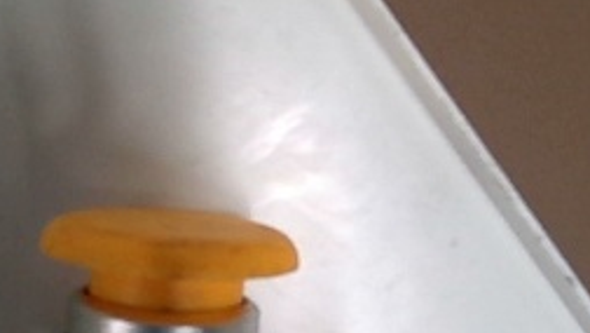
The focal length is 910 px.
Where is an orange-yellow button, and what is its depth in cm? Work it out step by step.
Location: (162, 261)
Endpoints: (76, 263), (296, 263)
Size in the image = 296 - 76 = 220 px
Actual size ≈ 3.5 cm
Distance from the camera = focal length × actual size / size in the image = 910 × 3.5 / 220 = 14.5 cm
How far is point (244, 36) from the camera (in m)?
0.154
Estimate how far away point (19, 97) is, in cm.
15.3
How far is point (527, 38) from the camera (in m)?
0.365
